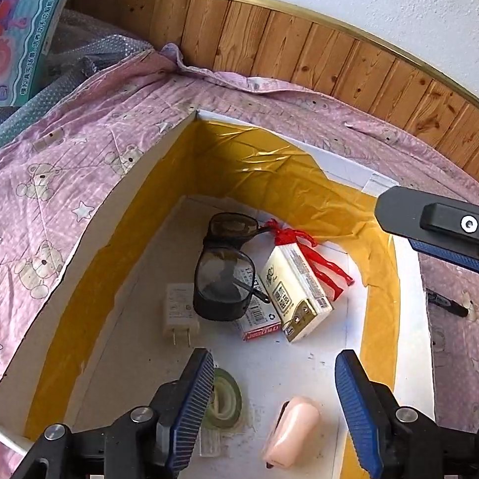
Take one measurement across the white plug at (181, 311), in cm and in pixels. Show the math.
Physical size ~ 4.6 cm
Edges: (181, 283), (181, 335)
Apparent size = 335 - 283 = 52 px
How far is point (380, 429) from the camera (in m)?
0.072
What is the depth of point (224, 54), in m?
0.535
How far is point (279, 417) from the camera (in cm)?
23.5
